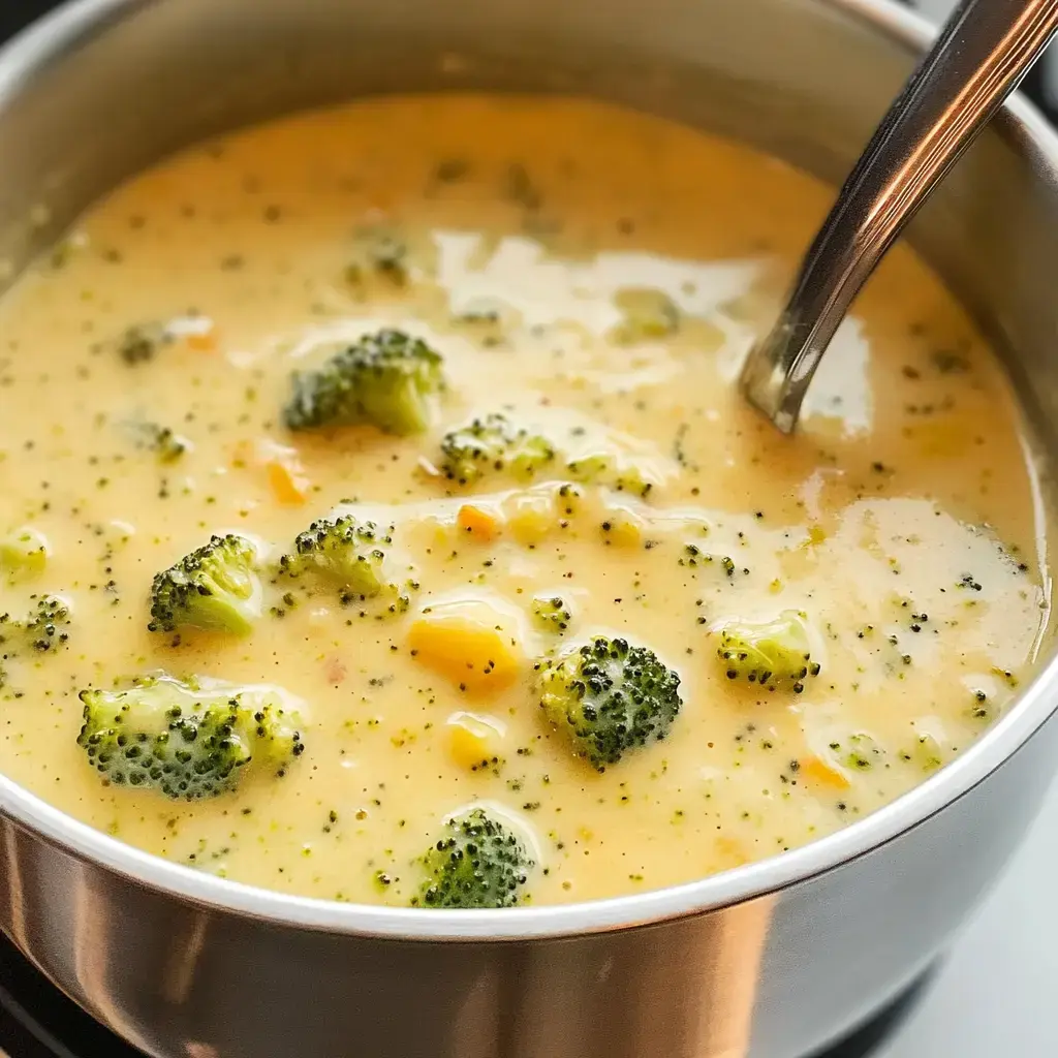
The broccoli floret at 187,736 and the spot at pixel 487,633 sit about two inches from each other.
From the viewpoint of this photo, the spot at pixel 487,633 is fifteen inches away.
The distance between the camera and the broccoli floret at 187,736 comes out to fourteen inches.
